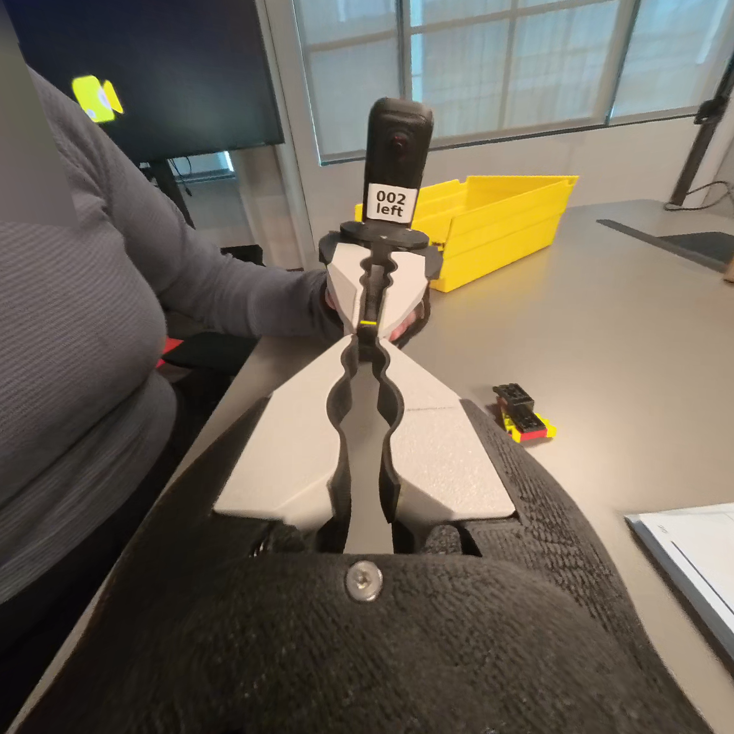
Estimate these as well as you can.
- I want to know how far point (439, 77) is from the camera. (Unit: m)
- about 2.281 meters
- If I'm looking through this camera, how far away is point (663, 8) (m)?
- about 2.041 meters
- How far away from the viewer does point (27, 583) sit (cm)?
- about 23.1 centimeters
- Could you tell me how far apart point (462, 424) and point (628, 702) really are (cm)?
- about 5.4 centimeters
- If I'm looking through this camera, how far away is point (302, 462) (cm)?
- about 7.5 centimeters
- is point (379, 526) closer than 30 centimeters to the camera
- yes
